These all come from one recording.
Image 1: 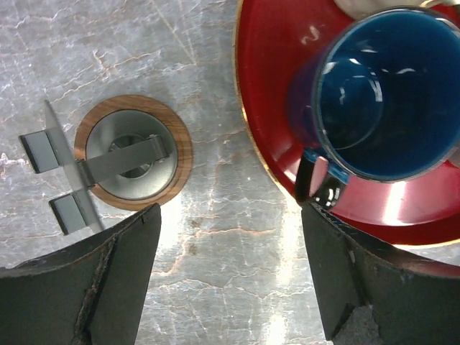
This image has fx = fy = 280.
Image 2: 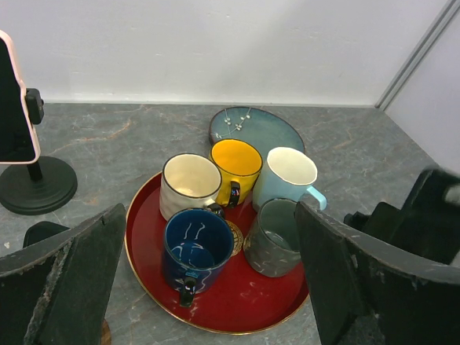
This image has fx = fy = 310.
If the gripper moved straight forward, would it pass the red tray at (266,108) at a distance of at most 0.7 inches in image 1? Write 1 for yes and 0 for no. 0
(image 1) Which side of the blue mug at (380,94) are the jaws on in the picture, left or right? Left
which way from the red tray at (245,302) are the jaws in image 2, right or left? Left
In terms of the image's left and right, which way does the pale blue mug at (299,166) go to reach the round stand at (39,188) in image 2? Left
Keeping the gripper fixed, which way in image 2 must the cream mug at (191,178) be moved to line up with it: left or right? Right
